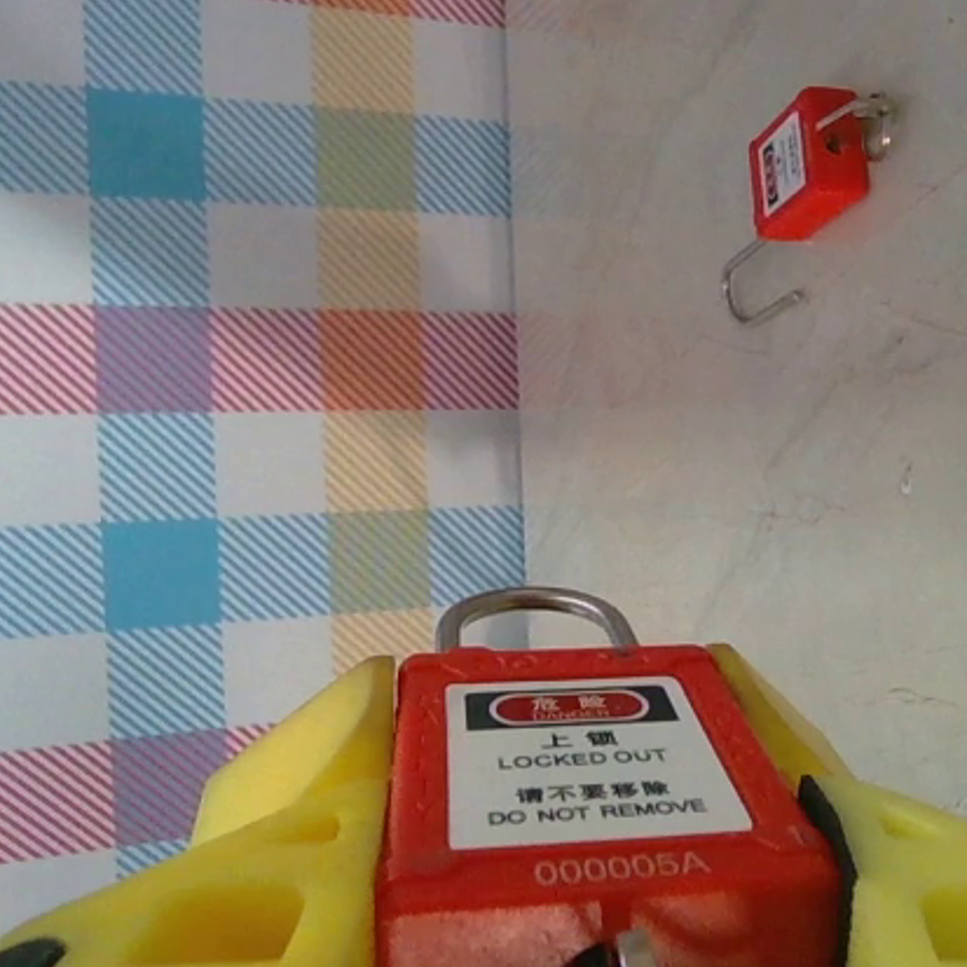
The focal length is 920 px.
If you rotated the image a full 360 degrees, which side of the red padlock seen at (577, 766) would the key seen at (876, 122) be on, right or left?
right
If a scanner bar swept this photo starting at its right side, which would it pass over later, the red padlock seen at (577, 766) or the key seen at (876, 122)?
the red padlock
